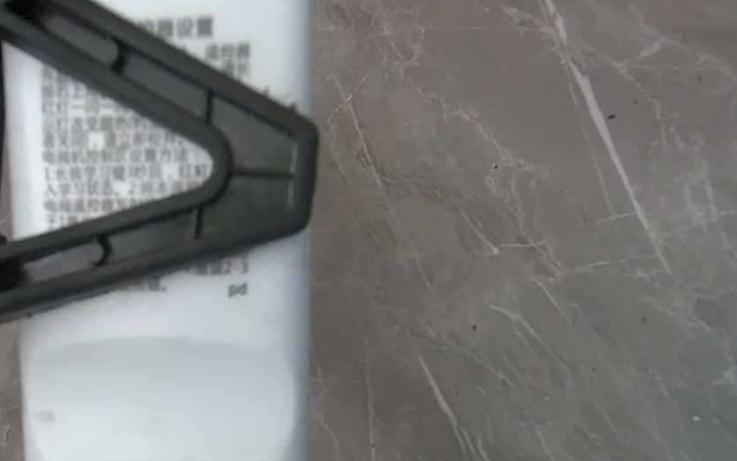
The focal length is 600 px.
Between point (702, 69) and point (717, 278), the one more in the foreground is point (717, 278).
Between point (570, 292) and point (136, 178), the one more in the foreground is point (136, 178).
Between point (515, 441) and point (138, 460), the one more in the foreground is point (138, 460).
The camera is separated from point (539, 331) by 30.1 cm.
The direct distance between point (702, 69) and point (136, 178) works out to 37.2 cm.
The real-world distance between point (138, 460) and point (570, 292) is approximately 25.7 cm.
